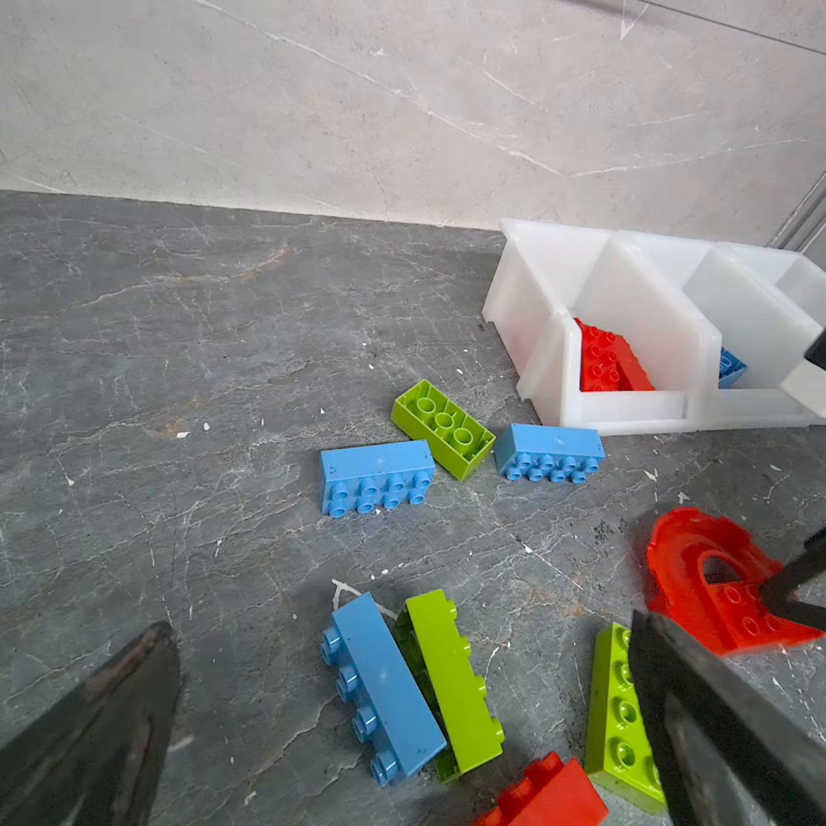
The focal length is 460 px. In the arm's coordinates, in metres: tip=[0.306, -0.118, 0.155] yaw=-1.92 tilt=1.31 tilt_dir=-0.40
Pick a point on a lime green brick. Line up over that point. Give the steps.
Lime green brick: pixel (436, 649)
Going straight down, the gripper lands at: (343, 799)
Error right in the picture ~ 0.033 m
Error up in the picture ~ 0.044 m
Picture right, in the arm's axes = (cos(yaw), sin(yaw)) = (cos(-1.92), sin(-1.92)) = (-0.342, -0.940)
Picture up, in the arm's axes = (-sin(yaw), cos(yaw)) = (0.940, -0.342)
Move = error right * picture right + error up * picture up = 0.033 * (-0.342, -0.940) + 0.044 * (0.940, -0.342) = (0.030, -0.046) m
Target = tip + move = (0.306, -0.118) + (0.030, -0.046) = (0.336, -0.164) m
Distance to move = sqrt(0.030**2 + (-0.046)**2) = 0.055 m
Lined up to begin with (within 0.02 m)? 0.055 >= 0.02, so no
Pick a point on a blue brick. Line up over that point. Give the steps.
Blue brick: pixel (395, 724)
Going straight down, the gripper lands at: (343, 799)
Error right in the picture ~ 0.015 m
Error up in the picture ~ 0.017 m
Picture right, in the arm's axes = (cos(yaw), sin(yaw)) = (cos(-1.92), sin(-1.92)) = (-0.342, -0.940)
Picture up, in the arm's axes = (-sin(yaw), cos(yaw)) = (0.940, -0.342)
Move = error right * picture right + error up * picture up = 0.015 * (-0.342, -0.940) + 0.017 * (0.940, -0.342) = (0.011, -0.020) m
Target = tip + move = (0.306, -0.118) + (0.011, -0.020) = (0.317, -0.138) m
Distance to move = sqrt(0.011**2 + (-0.020)**2) = 0.023 m
Lined up to begin with (within 0.02 m)? 0.023 >= 0.02, so no
